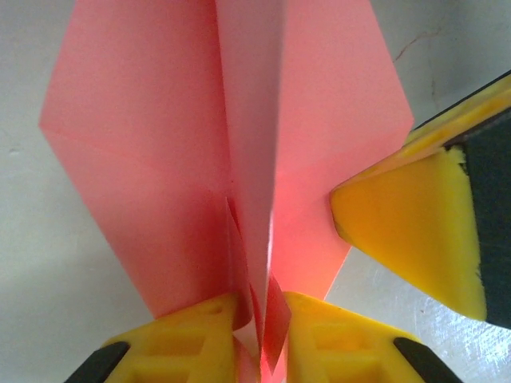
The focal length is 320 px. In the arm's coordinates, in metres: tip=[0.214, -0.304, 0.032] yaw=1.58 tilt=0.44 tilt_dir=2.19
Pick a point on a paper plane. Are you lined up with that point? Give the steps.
Paper plane: at (239, 144)
Where the gripper would land: (261, 307)
Offset right in the image: about -0.001 m
Offset up in the image: about 0.048 m
Image right, in the arm's axes = (cos(yaw), sin(yaw)) = (cos(1.58), sin(1.58)) = (-0.009, 1.000)
Image up, in the arm's axes = (-sin(yaw), cos(yaw)) = (-1.000, -0.009)
Move = offset right * image right + offset up * image up = -0.001 * (-0.009, 1.000) + 0.048 * (-1.000, -0.009) = (-0.048, -0.001) m
New position = tip + move = (0.214, -0.304) + (-0.048, -0.001) = (0.166, -0.305) m
Distance to move = sqrt((-0.048)^2 + (-0.001)^2) = 0.048 m
Lined up (within 0.02 m)? 0.048 >= 0.02, so no
